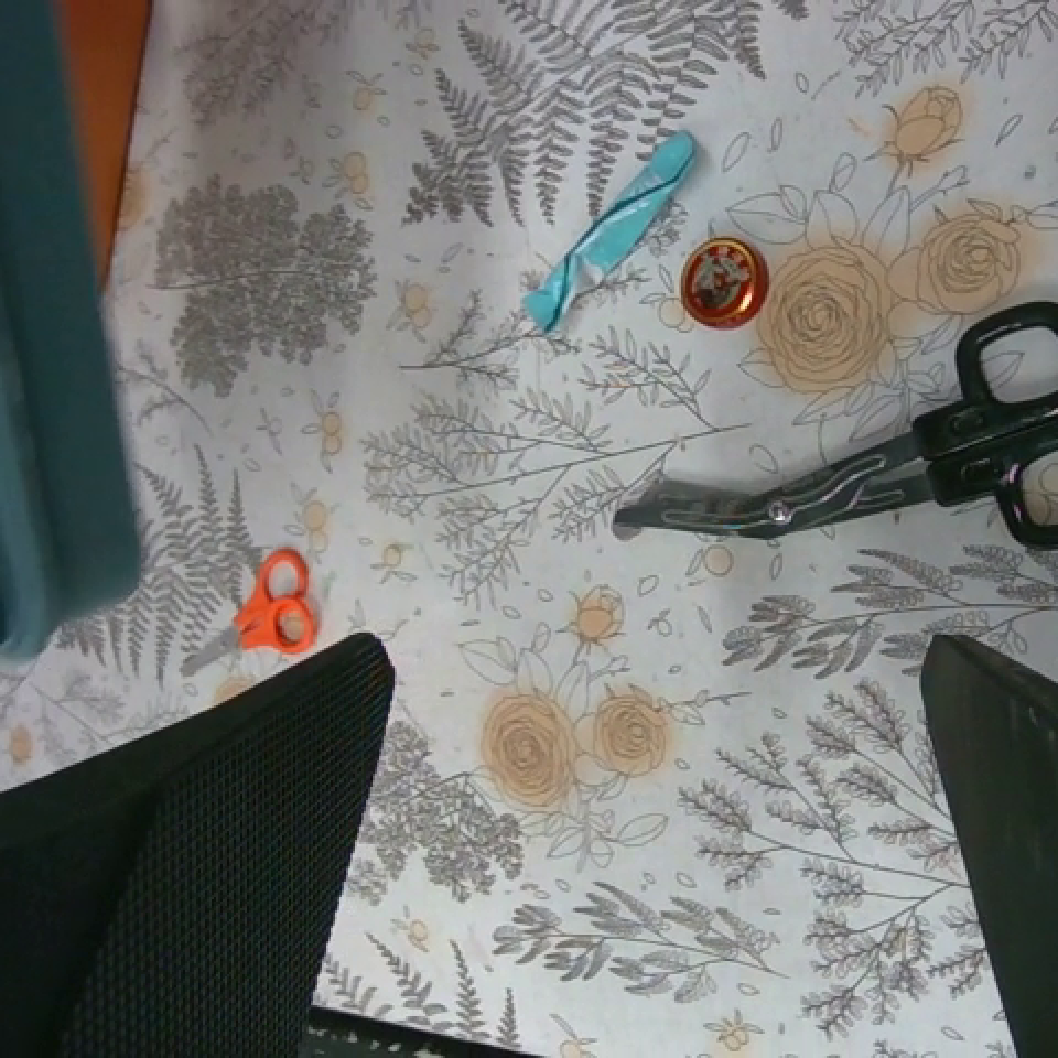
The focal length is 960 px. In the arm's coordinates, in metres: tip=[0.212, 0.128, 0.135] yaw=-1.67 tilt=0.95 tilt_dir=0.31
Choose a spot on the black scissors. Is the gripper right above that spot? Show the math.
Black scissors: pixel (973, 441)
Where the gripper would land: (891, 591)
Gap right in the image ≈ 0.022 m
Gap up in the image ≈ 0.039 m
Image right, in the arm's axes = (cos(yaw), sin(yaw)) = (cos(-1.67), sin(-1.67)) = (-0.099, -0.995)
Image up, in the arm's axes = (-sin(yaw), cos(yaw)) = (0.995, -0.099)
Move = gap right · image right + gap up · image up = 0.022 · (-0.099, -0.995) + 0.039 · (0.995, -0.099) = (0.037, -0.026) m
Goal = tip + move = (0.212, 0.128) + (0.037, -0.026) = (0.249, 0.102) m
Length of the move = √(0.037² + (-0.026)²) = 0.045 m
Lined up (within 0.02 m)? 0.045 ≥ 0.02, so no
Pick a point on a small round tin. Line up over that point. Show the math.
Small round tin: pixel (726, 274)
Where the gripper would land: (891, 591)
Gap right in the image ≈ -0.046 m
Gap up in the image ≈ 0.090 m
Image right, in the arm's axes = (cos(yaw), sin(yaw)) = (cos(-1.67), sin(-1.67)) = (-0.099, -0.995)
Image up, in the arm's axes = (-sin(yaw), cos(yaw)) = (0.995, -0.099)
Move = gap right · image right + gap up · image up = -0.046 · (-0.099, -0.995) + 0.090 · (0.995, -0.099) = (0.094, 0.037) m
Goal = tip + move = (0.212, 0.128) + (0.094, 0.037) = (0.306, 0.165) m
Length of the move = √(0.094² + 0.037²) = 0.101 m
Lined up to begin with (within 0.02 m)? 0.101 ≥ 0.02, so no
